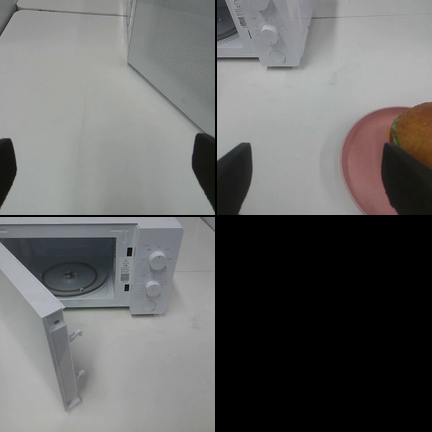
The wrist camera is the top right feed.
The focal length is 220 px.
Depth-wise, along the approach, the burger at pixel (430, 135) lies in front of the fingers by 11.7 cm.
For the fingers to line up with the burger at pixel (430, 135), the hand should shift 12.7 cm to the right.
